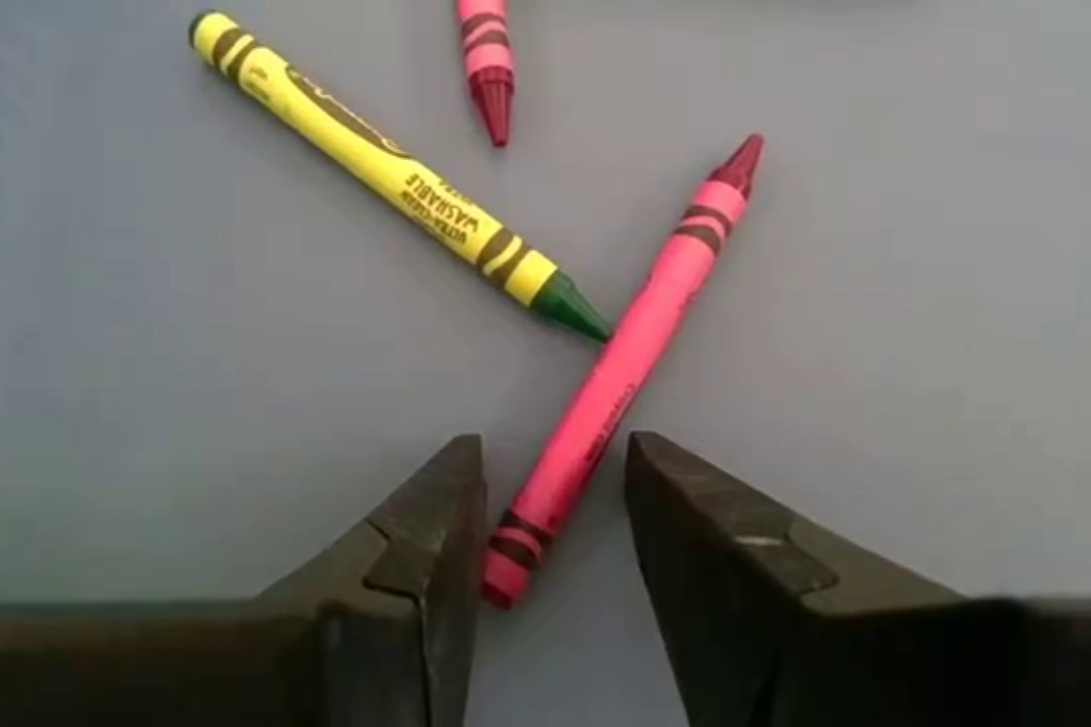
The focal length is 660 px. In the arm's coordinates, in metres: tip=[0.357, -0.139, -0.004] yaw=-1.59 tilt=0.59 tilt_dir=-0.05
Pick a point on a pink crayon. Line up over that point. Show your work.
Pink crayon: pixel (625, 384)
Where the gripper would land: (554, 473)
Error right in the image ~ 0.011 m
Error up in the image ~ 0.014 m
Image right, in the arm's axes = (cos(yaw), sin(yaw)) = (cos(-1.59), sin(-1.59)) = (-0.019, -1.000)
Image up, in the arm's axes = (-sin(yaw), cos(yaw)) = (1.000, -0.019)
Move = error right * image right + error up * image up = 0.011 * (-0.019, -1.000) + 0.014 * (1.000, -0.019) = (0.014, -0.011) m
Goal = tip + move = (0.357, -0.139) + (0.014, -0.011) = (0.371, -0.150) m
Length of the move = sqrt(0.014**2 + (-0.011)**2) = 0.018 m
Already lined up (within 0.02 m)? 0.018 < 0.02, so yes
